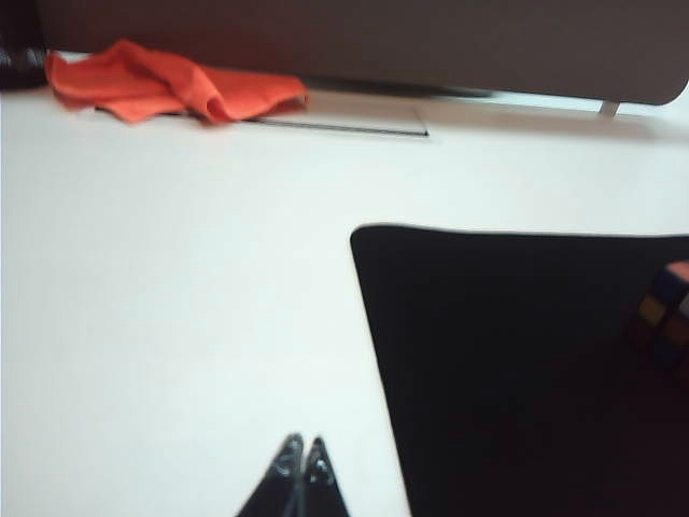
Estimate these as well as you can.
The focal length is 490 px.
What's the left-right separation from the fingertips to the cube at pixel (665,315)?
right by 19.8 cm
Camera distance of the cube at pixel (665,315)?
~29.9 cm
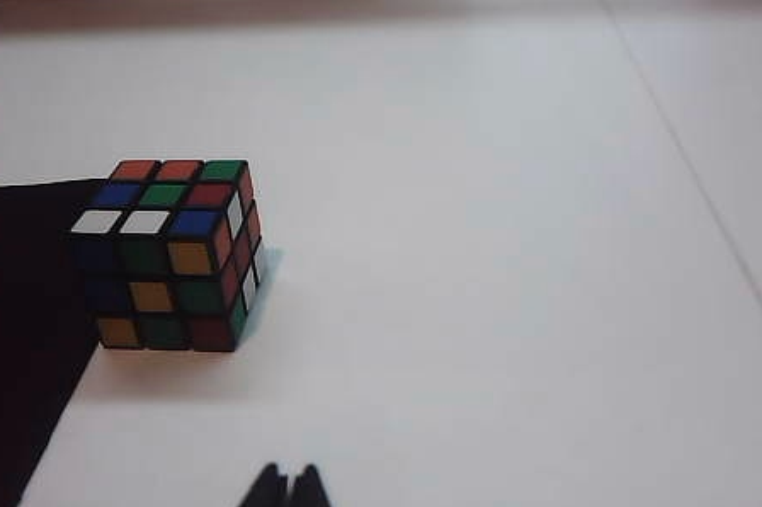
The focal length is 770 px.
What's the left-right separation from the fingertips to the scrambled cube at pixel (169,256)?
left by 6.9 cm
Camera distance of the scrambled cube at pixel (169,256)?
~29.1 cm
